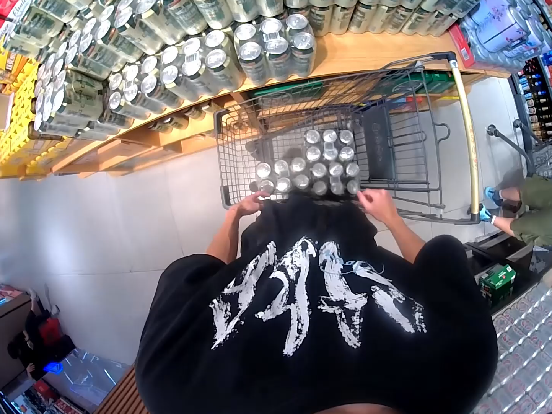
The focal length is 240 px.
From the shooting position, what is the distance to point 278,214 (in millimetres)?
575

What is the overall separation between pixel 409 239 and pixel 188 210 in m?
1.19

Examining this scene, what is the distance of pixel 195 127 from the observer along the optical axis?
1.01 metres

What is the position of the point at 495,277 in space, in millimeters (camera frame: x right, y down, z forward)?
(1220, 412, 830)

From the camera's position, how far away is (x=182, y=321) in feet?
0.78

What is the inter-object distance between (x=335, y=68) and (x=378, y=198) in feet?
1.34

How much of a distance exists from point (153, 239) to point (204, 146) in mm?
747

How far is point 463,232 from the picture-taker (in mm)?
1336

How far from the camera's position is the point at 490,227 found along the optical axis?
125.0 centimetres

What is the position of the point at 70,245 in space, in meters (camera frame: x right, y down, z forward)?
(-2.716, 0.535, 2.161)

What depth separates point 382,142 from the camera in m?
0.74

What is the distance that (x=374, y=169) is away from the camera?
0.81m

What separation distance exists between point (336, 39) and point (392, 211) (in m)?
0.56

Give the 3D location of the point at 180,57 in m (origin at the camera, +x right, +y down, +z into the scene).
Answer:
(-0.256, -0.390, 0.489)

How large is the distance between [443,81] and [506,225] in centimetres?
98.1

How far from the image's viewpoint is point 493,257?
1015 mm

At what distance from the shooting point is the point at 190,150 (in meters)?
1.34
